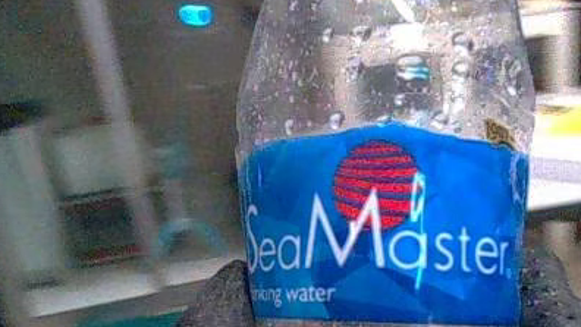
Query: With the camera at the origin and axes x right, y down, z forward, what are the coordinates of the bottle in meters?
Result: 0.008, -0.019, 0.079
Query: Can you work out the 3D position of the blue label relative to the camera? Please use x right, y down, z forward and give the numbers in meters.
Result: 0.007, -0.002, 0.076
